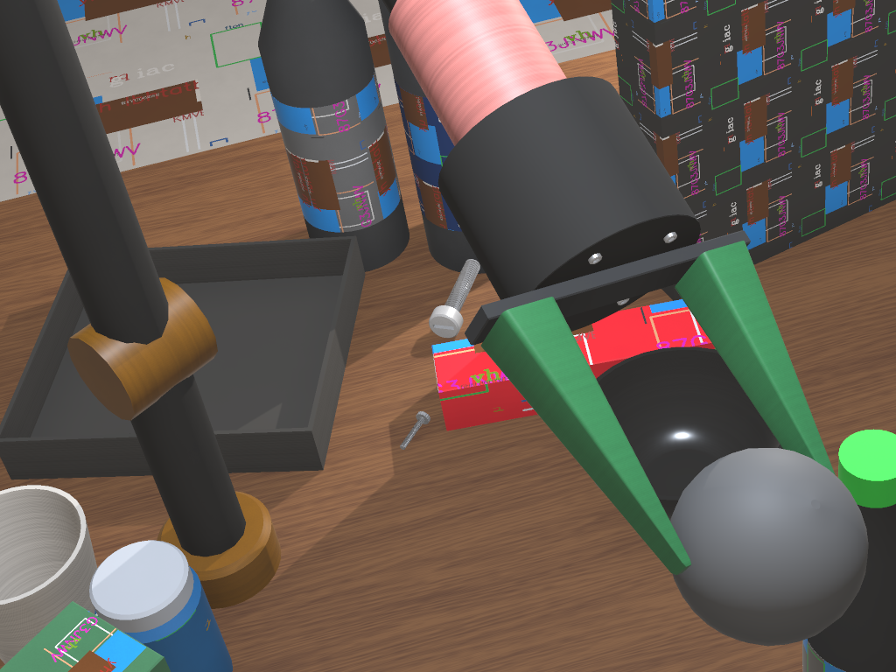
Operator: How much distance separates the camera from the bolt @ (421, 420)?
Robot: 1042 mm
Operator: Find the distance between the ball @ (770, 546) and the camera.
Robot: 498 mm
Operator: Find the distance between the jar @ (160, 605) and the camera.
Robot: 835 mm
